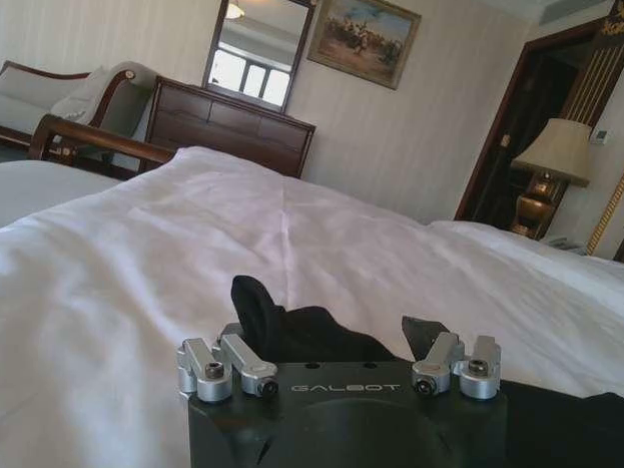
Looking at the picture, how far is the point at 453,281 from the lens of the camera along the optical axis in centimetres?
69.5

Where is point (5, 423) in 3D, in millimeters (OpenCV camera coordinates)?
(-135, 84, 173)

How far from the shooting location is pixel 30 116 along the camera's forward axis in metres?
2.55

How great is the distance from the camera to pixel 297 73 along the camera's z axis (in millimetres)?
3272

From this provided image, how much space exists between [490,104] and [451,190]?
0.82m

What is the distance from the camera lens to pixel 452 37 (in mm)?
3332

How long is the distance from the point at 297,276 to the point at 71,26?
3.54 meters

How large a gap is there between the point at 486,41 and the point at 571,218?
1840mm

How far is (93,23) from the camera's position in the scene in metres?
3.02

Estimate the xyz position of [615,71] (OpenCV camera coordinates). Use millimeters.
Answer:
(1823, -975, 2361)

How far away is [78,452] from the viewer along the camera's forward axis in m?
0.17

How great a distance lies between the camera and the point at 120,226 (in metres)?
0.45

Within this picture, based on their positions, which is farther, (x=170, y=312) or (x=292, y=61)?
(x=292, y=61)

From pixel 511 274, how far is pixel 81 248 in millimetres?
864

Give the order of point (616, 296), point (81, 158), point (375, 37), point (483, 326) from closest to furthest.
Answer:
point (483, 326)
point (616, 296)
point (81, 158)
point (375, 37)

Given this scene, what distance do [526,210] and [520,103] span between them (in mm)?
1470

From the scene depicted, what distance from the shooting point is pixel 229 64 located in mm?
3169

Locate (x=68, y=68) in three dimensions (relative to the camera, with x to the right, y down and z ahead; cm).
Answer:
(-190.0, -129.1, 307.4)

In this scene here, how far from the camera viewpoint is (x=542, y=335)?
58.3 centimetres

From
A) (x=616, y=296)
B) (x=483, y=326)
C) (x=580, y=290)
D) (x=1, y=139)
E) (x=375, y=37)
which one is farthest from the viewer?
(x=375, y=37)

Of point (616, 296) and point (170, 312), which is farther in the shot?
point (616, 296)

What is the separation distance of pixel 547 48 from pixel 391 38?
4.029ft
